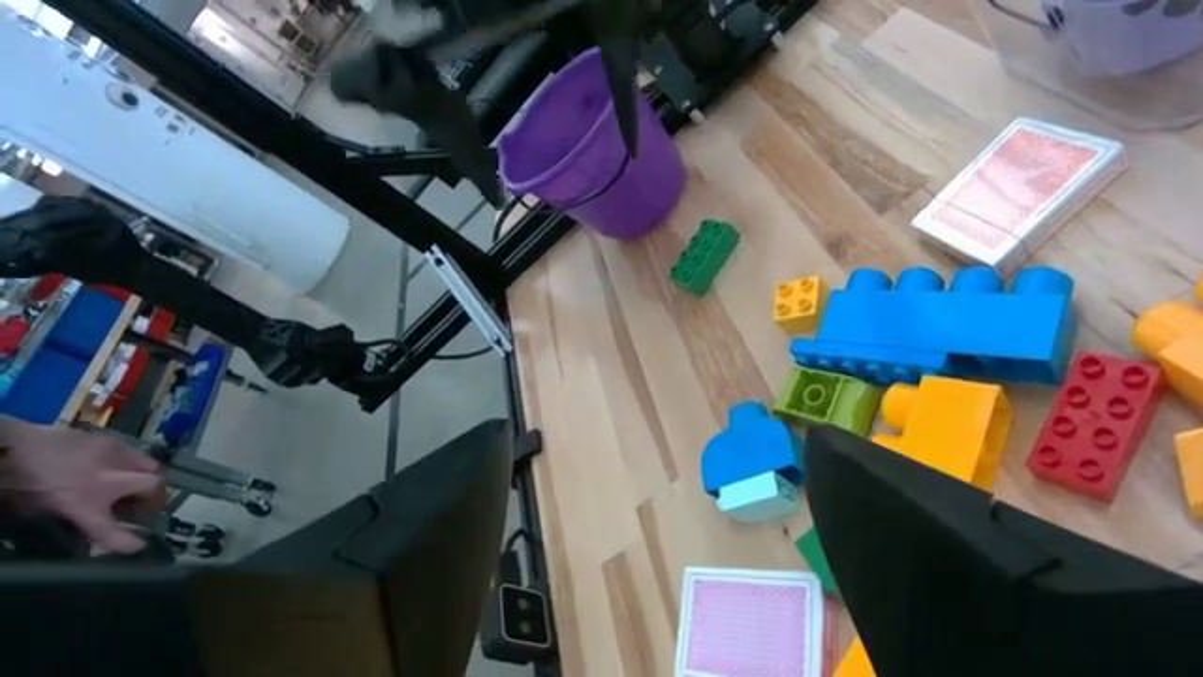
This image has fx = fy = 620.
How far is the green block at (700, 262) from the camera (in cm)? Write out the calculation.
Actual size ≈ 6.6 cm
Edge pixels: (685, 288), (725, 222)
Apparent size = √((725 - 685)² + (288 - 222)²) = 77 px
Depth = focal length · actual size / apparent size = 620 · 6.6 / 77 = 53.1 cm
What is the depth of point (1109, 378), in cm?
28.5
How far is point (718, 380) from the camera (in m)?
0.472
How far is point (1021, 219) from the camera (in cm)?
35.0
